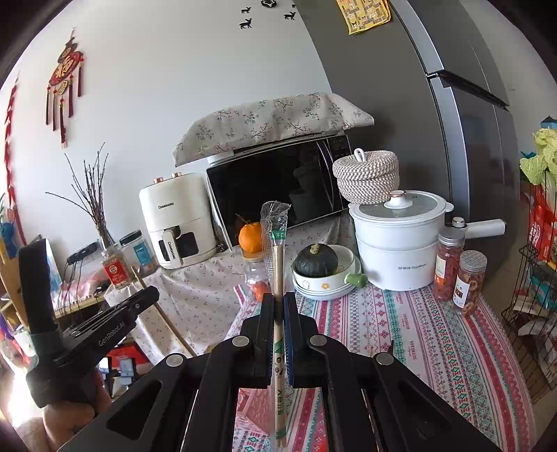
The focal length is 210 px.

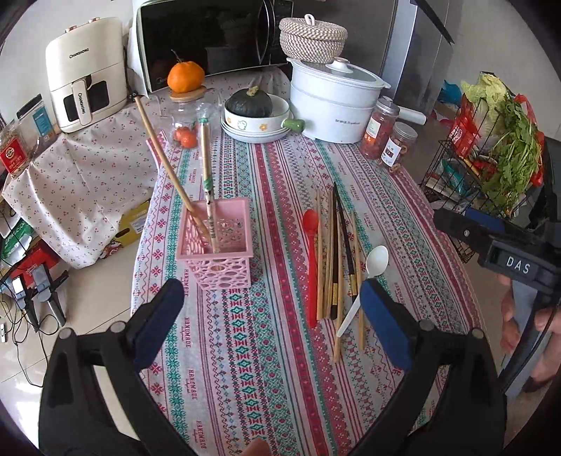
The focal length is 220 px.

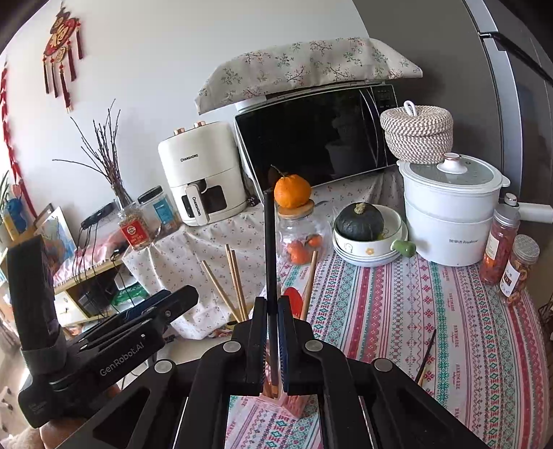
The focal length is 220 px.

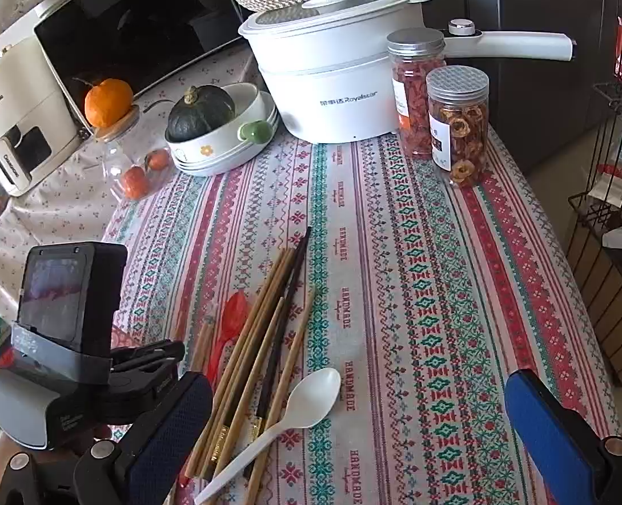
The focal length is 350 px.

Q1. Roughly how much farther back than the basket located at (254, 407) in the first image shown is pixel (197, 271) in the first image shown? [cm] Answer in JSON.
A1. {"answer_cm": 45.3}

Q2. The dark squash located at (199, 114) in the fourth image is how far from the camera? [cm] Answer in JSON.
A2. {"answer_cm": 42.8}

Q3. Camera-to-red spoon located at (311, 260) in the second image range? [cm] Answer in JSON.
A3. {"answer_cm": 30.4}

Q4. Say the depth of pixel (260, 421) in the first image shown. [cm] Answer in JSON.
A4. {"answer_cm": 20.7}

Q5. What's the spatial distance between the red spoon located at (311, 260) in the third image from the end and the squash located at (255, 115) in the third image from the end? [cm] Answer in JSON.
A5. {"answer_cm": 31.3}

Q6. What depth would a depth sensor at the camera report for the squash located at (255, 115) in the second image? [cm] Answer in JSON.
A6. {"answer_cm": 41.5}

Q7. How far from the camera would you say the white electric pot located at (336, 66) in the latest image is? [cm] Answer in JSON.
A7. {"answer_cm": 33.8}

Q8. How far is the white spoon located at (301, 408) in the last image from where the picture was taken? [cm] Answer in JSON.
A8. {"answer_cm": 24.4}

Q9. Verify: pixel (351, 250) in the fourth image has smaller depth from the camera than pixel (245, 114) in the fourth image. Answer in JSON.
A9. {"answer": true}

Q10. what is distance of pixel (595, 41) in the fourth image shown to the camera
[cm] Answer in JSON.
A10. {"answer_cm": 48.9}

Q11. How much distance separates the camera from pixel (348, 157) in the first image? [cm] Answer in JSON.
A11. {"answer_cm": 51.1}

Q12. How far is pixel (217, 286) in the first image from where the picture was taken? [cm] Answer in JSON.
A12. {"answer_cm": 68.2}

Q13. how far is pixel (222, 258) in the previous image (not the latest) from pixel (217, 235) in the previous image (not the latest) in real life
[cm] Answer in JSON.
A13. {"answer_cm": 8.1}

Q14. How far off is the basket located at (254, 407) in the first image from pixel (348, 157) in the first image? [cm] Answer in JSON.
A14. {"answer_cm": 56.7}

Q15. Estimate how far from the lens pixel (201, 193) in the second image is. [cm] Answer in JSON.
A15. {"answer_cm": 36.8}

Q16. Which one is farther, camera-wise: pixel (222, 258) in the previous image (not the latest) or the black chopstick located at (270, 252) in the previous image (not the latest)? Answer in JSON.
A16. {"answer": "pixel (222, 258) in the previous image (not the latest)"}

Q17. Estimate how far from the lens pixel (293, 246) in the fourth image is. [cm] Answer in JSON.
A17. {"answer_cm": 36.2}

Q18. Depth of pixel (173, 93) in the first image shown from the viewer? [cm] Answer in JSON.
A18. {"answer_cm": 67.0}

